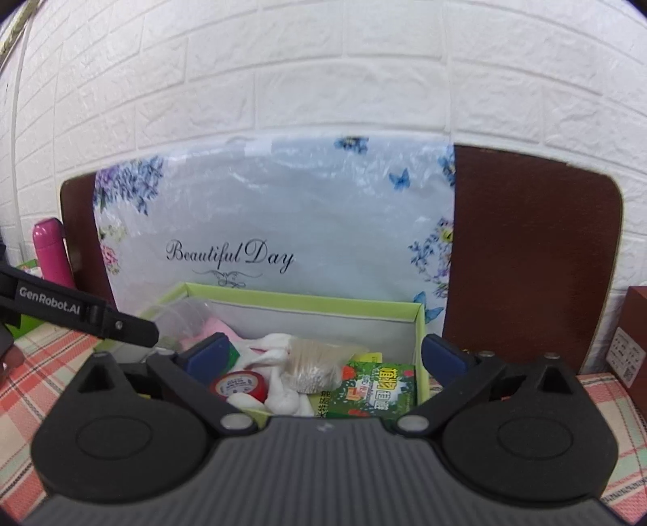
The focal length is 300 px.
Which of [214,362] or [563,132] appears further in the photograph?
[563,132]

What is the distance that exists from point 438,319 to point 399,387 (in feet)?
0.349

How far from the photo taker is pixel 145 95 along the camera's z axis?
31.7cm

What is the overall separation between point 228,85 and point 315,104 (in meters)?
0.110

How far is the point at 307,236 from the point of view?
298 mm

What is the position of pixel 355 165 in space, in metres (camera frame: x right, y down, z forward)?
(0.029, -0.088, 0.266)

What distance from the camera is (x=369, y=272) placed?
293 millimetres

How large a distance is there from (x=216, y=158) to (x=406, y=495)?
1.072ft

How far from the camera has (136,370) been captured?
0.076m

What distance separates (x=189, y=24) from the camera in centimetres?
27.1

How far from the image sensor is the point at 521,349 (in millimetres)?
275

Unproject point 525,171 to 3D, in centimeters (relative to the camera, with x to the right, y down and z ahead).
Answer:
(18.9, -8.4, 22.7)

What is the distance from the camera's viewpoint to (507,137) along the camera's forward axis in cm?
24.0

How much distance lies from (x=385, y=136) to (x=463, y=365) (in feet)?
0.768

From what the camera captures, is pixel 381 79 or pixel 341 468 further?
pixel 381 79

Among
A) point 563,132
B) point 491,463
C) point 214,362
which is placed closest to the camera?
point 491,463

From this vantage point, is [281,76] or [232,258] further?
[232,258]

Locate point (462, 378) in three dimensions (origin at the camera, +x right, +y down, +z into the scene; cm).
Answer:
(3.9, 3.2, 7.3)

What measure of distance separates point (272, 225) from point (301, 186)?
5.0cm

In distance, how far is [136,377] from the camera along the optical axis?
0.242ft

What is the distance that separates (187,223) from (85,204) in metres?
0.247

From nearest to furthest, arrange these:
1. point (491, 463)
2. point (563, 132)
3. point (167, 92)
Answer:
point (491, 463) → point (563, 132) → point (167, 92)

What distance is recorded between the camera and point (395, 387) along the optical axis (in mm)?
209
